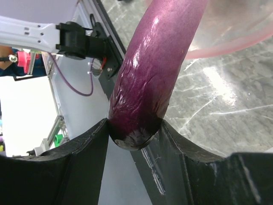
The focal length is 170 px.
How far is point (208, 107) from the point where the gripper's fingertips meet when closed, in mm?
196

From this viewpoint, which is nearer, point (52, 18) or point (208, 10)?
point (208, 10)

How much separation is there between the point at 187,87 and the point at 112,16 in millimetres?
336

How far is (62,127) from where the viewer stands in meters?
0.848

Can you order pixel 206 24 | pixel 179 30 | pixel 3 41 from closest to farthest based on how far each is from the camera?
1. pixel 179 30
2. pixel 206 24
3. pixel 3 41

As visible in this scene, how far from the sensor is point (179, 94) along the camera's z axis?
1.118ft

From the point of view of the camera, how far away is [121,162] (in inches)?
19.11

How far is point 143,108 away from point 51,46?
1.230 ft

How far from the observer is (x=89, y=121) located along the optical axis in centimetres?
63.0

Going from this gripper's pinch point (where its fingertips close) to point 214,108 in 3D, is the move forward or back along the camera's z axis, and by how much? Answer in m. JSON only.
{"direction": "forward", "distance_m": 0.140}

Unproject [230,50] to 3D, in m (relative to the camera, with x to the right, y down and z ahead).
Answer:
(0.146, -0.082, 0.268)

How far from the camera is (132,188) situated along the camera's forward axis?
45.4cm

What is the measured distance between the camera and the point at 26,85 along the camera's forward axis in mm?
1644

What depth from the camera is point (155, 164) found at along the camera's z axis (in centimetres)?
38.8

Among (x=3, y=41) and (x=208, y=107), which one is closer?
(x=208, y=107)

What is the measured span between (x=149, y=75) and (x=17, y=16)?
2.421 ft

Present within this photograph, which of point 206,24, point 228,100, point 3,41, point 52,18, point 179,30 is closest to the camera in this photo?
point 179,30

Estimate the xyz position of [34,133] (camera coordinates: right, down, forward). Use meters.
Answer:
(-1.023, 0.313, 1.608)

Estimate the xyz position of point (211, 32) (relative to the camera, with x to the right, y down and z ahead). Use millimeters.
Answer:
(125, -121, 289)

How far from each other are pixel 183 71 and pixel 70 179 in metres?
0.305

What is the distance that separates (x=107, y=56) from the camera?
508mm

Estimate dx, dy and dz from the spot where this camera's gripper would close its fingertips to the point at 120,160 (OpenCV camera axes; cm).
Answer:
(-5.1, 15.4, 34.1)

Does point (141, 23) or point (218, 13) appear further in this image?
point (218, 13)

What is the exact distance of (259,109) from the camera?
0.241 m

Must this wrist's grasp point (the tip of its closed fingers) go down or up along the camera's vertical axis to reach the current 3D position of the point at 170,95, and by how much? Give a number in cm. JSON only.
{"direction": "up", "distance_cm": 2.3}

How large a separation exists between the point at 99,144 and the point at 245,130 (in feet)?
0.786

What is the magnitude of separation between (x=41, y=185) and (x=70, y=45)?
1.399 ft
